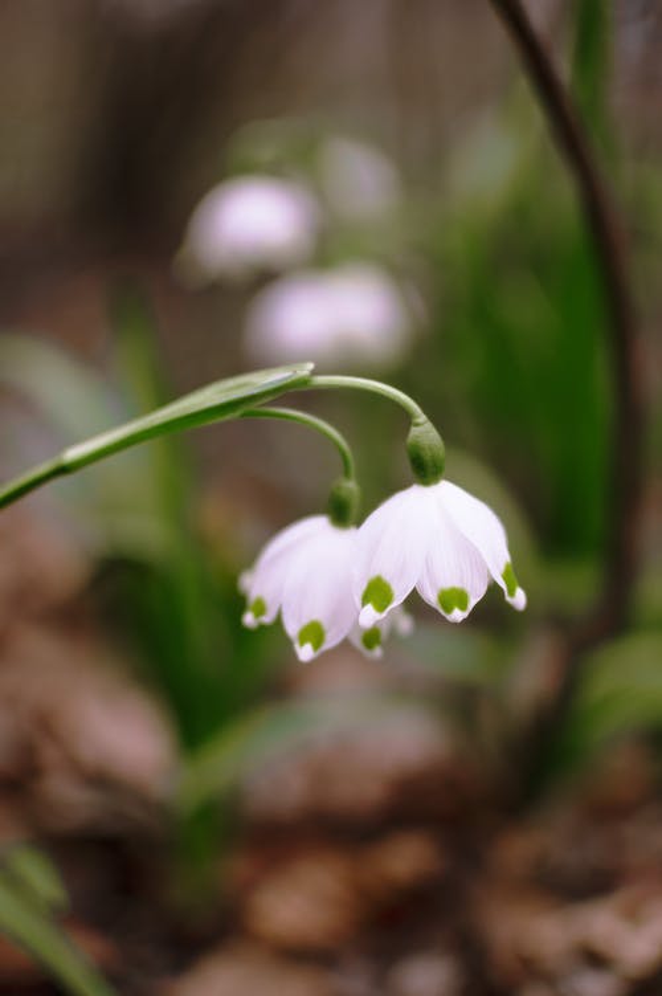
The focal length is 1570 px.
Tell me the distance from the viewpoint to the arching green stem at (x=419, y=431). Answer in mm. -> About 230 millimetres.
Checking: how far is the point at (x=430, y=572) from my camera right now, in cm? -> 22.7 centimetres from the camera.
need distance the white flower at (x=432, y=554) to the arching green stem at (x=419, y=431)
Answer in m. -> About 0.018 metres apart.
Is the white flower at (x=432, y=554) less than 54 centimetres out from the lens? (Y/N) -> Y.
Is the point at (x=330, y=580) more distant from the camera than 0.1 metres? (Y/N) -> Y.
